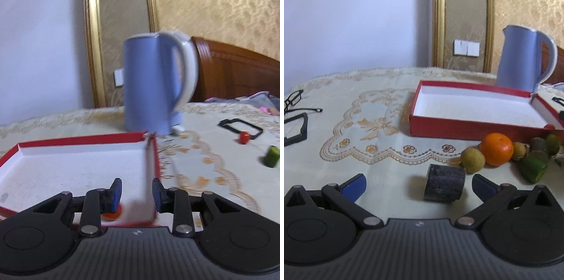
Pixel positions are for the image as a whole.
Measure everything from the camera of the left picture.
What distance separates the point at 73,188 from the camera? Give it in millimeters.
Approximately 217 mm
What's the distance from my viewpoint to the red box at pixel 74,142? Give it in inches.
Approximately 11.8 in
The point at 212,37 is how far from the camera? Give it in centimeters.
Approximately 87.8 cm
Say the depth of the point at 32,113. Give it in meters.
Approximately 0.839 m
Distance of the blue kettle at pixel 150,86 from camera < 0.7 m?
Yes
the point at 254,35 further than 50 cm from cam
Yes
